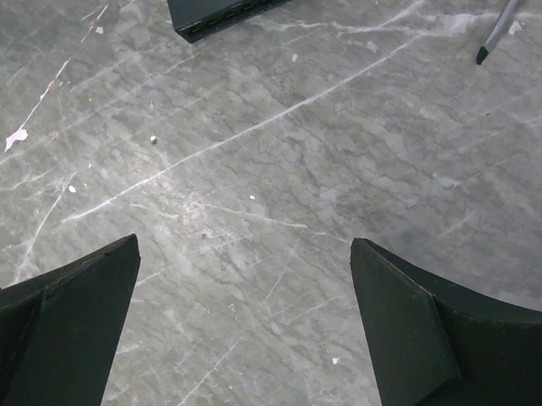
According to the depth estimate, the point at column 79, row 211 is 12.8 in from the camera.
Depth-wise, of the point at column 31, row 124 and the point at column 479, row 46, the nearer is the point at column 479, row 46.
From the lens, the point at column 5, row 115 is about 13.6 in away.
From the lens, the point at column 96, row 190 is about 12.6 in away.
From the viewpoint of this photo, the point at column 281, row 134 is 10.8 in away.
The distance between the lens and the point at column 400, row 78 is 9.9 in.
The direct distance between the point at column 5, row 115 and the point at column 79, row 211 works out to 5.0 in.
